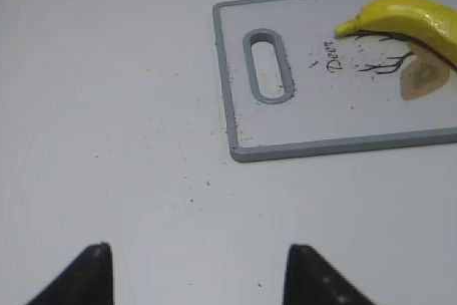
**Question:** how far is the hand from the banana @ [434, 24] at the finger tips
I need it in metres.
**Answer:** 0.436 m

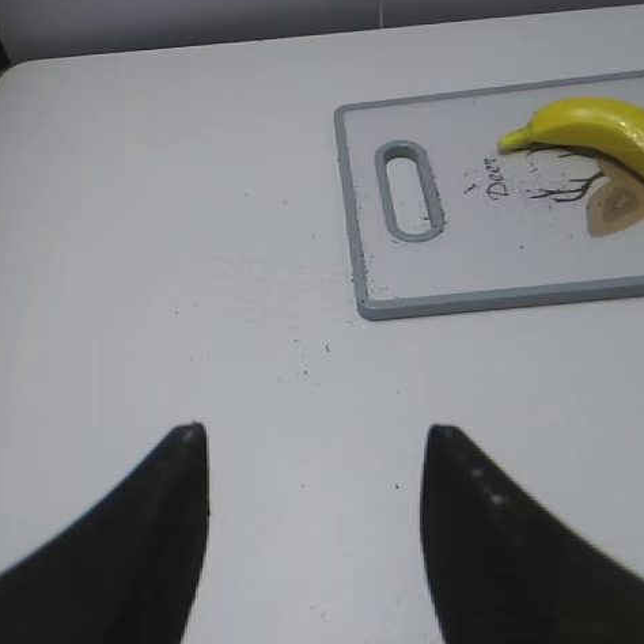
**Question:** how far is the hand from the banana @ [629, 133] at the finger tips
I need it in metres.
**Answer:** 0.438 m

